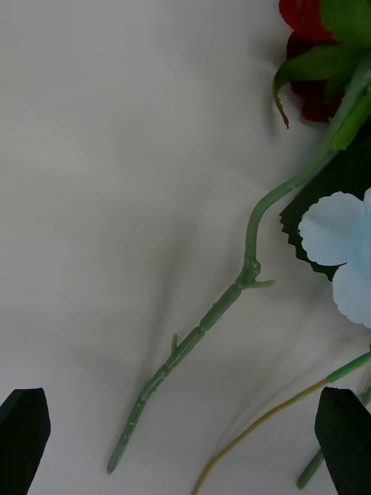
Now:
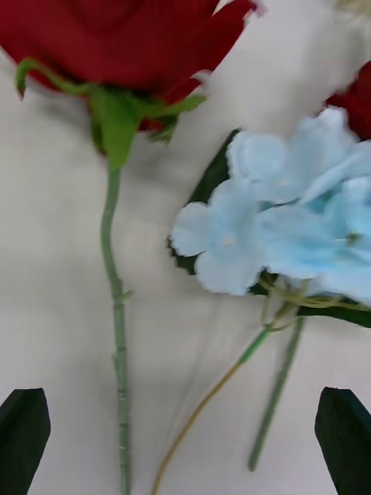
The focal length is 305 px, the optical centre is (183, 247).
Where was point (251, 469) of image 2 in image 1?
[299, 487]
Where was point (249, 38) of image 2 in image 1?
out of view
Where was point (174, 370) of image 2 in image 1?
[247, 369]
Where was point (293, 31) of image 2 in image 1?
out of view
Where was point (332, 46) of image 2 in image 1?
out of view
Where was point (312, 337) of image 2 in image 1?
out of view
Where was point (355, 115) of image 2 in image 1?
out of view
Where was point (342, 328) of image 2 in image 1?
out of view
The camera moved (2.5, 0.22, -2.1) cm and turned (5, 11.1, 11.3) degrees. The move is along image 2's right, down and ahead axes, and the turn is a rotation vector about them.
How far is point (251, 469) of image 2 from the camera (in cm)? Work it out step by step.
In image 1: (299, 487)
Lens distortion: too large to triangulate
Estimated depth ≈ 25.7 cm
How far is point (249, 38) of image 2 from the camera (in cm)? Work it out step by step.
In image 1: out of view, so can't triangulate
Estimated depth ≈ 16.9 cm
